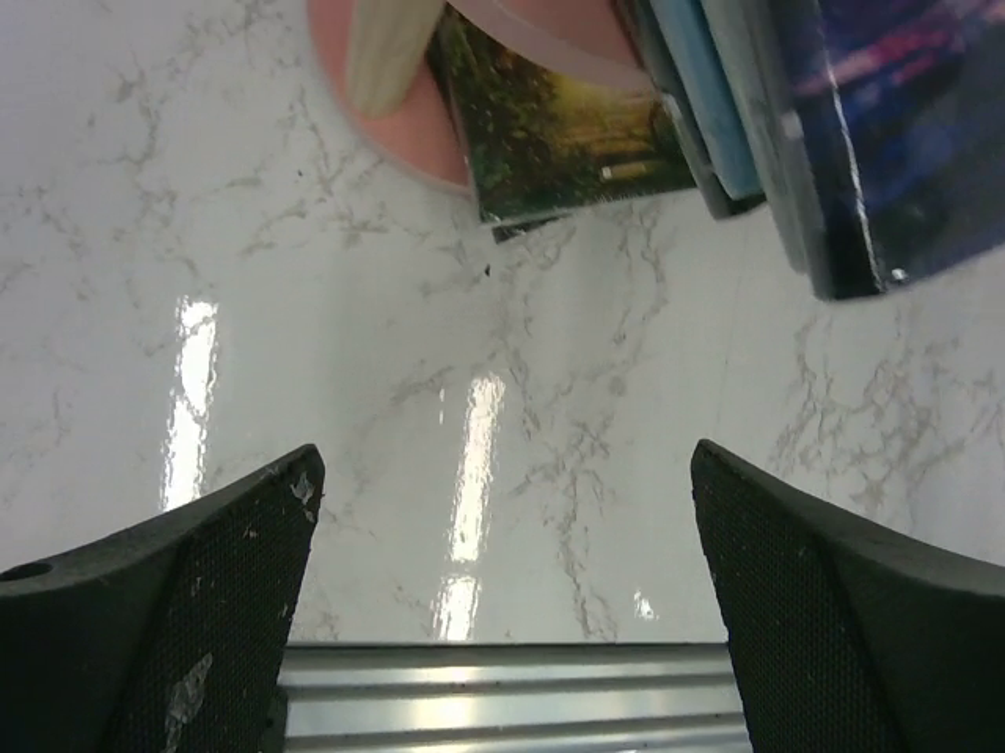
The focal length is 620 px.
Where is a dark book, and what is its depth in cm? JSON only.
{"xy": [556, 141], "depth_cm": 30.0}
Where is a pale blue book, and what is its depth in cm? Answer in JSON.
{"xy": [682, 22], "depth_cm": 13.9}
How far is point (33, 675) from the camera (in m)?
0.06
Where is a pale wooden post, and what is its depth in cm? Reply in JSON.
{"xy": [393, 30], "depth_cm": 21.9}
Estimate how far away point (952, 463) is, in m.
0.48
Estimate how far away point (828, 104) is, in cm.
10.4
